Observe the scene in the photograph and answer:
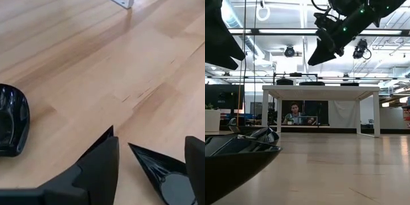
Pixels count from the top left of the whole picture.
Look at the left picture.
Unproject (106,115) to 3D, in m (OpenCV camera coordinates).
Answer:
(0.006, 0.016, 0.274)

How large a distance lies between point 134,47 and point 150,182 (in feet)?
0.75

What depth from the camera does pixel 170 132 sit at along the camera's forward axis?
0.862 ft

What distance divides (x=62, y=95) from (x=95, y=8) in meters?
0.22

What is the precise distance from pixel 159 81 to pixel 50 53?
0.546 feet

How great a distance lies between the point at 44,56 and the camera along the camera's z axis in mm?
333

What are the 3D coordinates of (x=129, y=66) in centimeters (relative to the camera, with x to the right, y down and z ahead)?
(4.3, -5.5, 33.2)

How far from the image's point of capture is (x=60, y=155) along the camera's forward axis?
9.36 inches

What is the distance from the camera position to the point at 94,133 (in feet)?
0.84

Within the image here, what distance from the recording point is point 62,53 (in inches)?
13.34

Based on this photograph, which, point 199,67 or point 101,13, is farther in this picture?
point 101,13

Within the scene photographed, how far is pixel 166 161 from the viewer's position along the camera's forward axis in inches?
8.75

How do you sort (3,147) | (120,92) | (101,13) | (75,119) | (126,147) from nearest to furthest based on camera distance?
1. (3,147)
2. (126,147)
3. (75,119)
4. (120,92)
5. (101,13)

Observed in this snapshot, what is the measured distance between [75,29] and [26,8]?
101 mm

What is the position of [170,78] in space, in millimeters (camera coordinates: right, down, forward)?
(105, -37, 323)

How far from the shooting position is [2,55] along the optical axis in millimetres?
326

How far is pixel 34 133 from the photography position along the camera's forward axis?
0.828 feet

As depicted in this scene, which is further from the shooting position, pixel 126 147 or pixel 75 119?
pixel 75 119

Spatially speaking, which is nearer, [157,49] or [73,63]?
[73,63]

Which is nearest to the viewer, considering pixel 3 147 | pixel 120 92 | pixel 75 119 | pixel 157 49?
pixel 3 147

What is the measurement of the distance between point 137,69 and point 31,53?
0.16 meters

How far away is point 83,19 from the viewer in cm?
40.1

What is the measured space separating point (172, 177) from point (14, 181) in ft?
0.52
